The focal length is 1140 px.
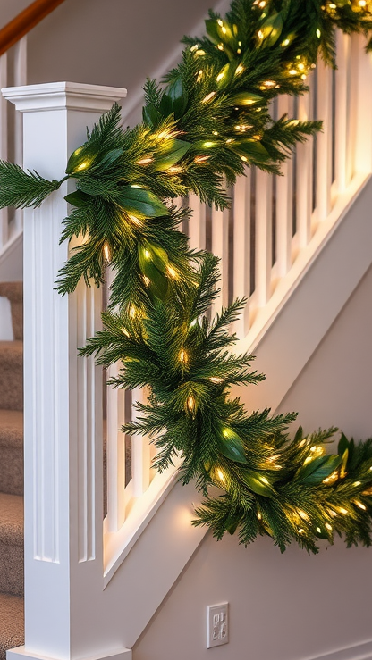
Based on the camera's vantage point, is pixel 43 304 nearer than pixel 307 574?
Yes

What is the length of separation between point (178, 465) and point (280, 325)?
0.52 meters

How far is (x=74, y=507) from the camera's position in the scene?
2.57 metres

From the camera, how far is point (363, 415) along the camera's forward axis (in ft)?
10.9

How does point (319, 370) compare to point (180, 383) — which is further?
point (319, 370)

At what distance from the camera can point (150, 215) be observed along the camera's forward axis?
2.41 meters

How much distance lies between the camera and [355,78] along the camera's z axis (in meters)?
3.31

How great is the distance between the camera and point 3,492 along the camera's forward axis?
130 inches

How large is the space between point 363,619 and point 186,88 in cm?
168

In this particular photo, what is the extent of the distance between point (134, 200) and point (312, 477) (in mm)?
885

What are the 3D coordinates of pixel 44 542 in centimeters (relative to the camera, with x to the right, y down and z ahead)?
(-32, 49, 260)

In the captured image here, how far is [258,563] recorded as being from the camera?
3036 millimetres

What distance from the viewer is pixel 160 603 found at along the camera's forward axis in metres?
2.78

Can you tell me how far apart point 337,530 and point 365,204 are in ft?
3.08

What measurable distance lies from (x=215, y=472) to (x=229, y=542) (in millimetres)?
322

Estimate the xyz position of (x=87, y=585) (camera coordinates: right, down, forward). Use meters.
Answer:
(-0.23, 0.58, 2.60)

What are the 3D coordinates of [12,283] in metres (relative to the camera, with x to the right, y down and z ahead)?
(-0.57, -0.15, 3.78)

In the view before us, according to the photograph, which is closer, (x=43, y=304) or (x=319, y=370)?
(x=43, y=304)

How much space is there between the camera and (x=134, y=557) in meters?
2.72

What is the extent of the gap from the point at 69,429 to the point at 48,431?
2.6 inches

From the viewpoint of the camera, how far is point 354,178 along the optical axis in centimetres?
332
